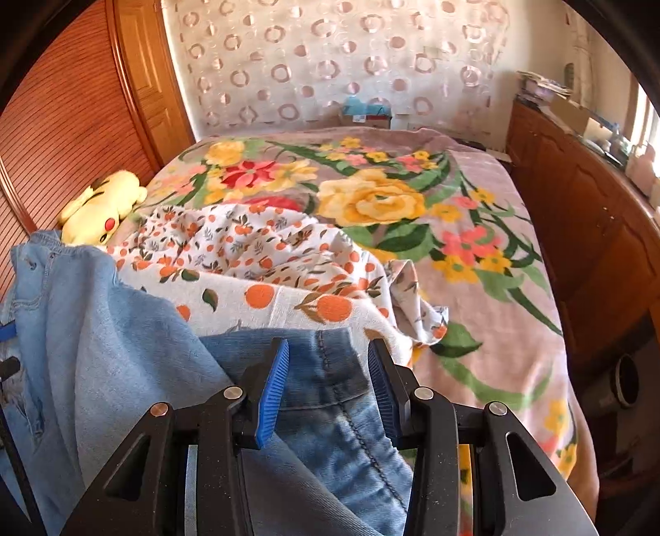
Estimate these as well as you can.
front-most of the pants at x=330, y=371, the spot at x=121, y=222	The pants at x=330, y=371.
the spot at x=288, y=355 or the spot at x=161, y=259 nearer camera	The spot at x=288, y=355.
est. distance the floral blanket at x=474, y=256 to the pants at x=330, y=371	52.1 cm.
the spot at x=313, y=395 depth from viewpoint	11.5 cm.
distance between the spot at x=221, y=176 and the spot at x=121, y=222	40.2 cm.
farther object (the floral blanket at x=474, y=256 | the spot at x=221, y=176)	The spot at x=221, y=176.
